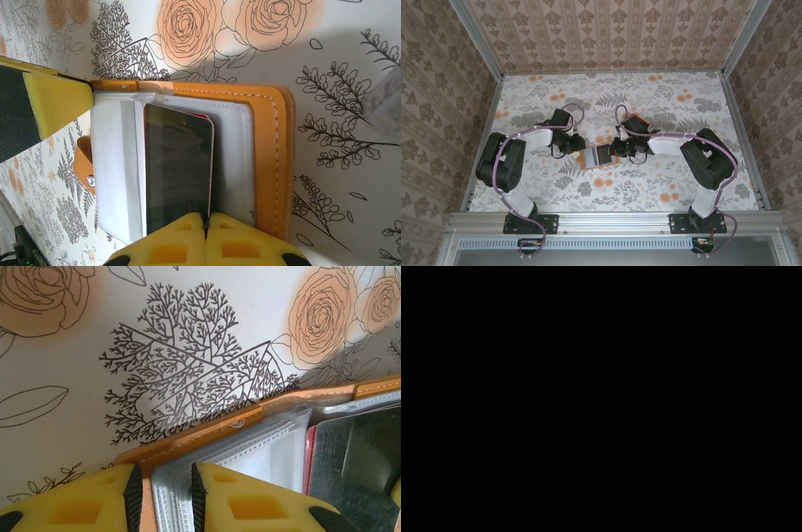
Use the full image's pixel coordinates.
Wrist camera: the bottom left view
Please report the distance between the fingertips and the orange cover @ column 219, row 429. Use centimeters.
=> 2.6 cm.
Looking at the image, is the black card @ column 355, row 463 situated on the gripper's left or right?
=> Right.
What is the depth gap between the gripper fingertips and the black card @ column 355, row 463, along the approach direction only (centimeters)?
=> 3.4 cm.
